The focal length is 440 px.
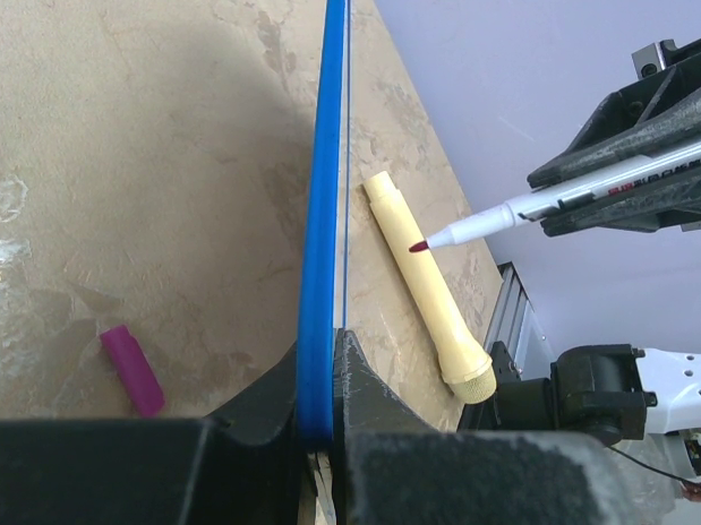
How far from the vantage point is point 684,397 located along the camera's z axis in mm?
363

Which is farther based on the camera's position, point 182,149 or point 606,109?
point 182,149

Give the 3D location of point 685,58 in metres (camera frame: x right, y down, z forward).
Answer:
(0.134, -0.081, 0.174)

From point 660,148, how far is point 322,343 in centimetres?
12.9

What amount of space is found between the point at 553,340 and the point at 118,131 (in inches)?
28.18

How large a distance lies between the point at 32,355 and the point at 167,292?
65mm

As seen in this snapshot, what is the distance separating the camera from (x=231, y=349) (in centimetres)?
24.4

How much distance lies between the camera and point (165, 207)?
9.35 inches

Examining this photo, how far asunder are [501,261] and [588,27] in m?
0.343

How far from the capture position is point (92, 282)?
19.6 centimetres

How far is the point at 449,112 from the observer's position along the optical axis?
2.109ft

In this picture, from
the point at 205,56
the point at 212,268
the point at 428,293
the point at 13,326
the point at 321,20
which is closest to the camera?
the point at 13,326

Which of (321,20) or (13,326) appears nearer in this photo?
(13,326)

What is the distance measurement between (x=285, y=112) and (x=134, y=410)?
0.811 ft

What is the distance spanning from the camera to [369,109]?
478 millimetres

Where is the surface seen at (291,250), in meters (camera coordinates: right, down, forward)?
(-0.041, -0.008, 0.308)

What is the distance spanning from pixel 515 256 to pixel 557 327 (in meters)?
0.144

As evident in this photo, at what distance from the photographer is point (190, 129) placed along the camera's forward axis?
26.8 centimetres

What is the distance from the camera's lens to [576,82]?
56.4 centimetres

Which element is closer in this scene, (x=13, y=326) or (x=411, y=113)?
(x=13, y=326)

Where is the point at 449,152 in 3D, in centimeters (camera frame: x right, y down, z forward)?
(14.9, -16.7, 66.8)

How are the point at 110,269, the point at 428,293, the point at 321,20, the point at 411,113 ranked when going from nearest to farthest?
the point at 110,269 < the point at 428,293 < the point at 321,20 < the point at 411,113

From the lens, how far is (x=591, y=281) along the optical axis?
671 millimetres
